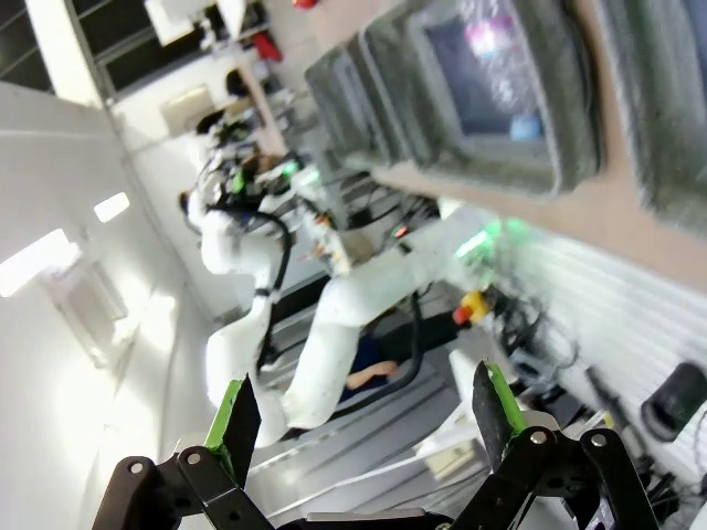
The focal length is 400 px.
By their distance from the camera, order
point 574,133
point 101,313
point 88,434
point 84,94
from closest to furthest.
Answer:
point 574,133 → point 88,434 → point 101,313 → point 84,94

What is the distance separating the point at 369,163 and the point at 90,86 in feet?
19.041

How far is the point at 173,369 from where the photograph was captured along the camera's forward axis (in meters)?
3.485

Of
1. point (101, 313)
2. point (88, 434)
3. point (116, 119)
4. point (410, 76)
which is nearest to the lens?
point (410, 76)

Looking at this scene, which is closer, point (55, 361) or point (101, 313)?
point (55, 361)

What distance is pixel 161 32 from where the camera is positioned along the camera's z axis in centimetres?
383.8

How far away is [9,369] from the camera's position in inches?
56.15

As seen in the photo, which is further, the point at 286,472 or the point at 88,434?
the point at 286,472

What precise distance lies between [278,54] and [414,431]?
4190 mm

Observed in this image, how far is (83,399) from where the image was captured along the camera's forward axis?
1921mm

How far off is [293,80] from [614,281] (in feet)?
13.981

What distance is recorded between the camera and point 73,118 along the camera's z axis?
3552 millimetres

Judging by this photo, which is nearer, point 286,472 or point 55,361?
point 55,361

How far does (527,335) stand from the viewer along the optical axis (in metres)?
0.894

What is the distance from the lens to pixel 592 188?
1.168 feet

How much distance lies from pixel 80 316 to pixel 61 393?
0.735m

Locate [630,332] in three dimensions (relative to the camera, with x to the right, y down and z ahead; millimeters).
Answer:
(473, 94, 564)

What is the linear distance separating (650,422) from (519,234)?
447 millimetres

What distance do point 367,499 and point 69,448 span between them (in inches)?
90.26

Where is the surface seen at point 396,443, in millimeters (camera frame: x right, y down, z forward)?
(403, 1471, 3361)

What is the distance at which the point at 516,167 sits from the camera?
1.406ft

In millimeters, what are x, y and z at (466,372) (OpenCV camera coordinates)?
(343, 282, 1137)

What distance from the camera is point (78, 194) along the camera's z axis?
3.095 metres
